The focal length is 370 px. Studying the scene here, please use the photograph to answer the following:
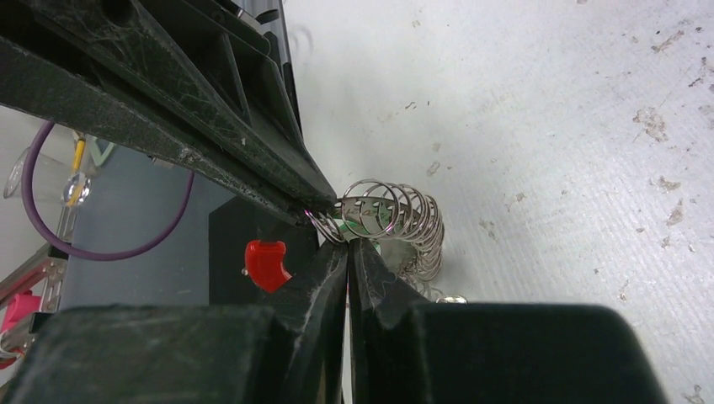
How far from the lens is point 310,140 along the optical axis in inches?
13.64

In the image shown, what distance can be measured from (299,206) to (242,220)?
25.9 centimetres

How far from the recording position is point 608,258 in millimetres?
183

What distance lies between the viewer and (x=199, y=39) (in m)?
0.14

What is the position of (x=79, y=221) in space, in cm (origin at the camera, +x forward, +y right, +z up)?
(62.6, -47.6, -3.5)

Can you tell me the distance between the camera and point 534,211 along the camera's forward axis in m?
0.21

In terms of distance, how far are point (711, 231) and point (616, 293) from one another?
4.8 cm

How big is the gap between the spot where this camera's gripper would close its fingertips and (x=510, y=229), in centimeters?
11.6

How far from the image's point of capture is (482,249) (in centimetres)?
22.0

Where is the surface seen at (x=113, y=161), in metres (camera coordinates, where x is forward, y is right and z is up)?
(0.627, -0.417, 0.069)

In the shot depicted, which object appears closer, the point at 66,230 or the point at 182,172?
the point at 182,172

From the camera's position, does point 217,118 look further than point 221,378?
Yes

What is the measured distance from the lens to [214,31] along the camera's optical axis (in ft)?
0.45

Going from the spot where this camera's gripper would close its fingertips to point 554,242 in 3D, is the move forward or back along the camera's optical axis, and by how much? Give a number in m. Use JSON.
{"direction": "forward", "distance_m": 0.050}

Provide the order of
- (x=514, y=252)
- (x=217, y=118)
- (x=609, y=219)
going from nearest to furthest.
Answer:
(x=217, y=118), (x=609, y=219), (x=514, y=252)

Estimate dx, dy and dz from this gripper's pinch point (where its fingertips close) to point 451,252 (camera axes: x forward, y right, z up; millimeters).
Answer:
(82, 64, -14)

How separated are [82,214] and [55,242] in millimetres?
388

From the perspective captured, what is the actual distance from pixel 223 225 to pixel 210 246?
27 mm

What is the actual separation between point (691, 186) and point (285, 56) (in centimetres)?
37.9

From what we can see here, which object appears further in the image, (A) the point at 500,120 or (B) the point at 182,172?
(B) the point at 182,172

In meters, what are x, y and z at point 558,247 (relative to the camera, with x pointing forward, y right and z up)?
(0.197, 0.111, -0.025)

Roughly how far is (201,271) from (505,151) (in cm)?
30.9

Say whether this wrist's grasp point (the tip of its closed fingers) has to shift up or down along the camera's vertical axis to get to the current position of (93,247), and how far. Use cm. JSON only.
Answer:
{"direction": "down", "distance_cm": 5.3}

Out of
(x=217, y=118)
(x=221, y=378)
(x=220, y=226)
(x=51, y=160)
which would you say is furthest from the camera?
(x=51, y=160)

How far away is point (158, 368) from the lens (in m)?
0.03

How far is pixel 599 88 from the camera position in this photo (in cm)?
21.2

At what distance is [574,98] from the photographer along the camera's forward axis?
0.715 ft
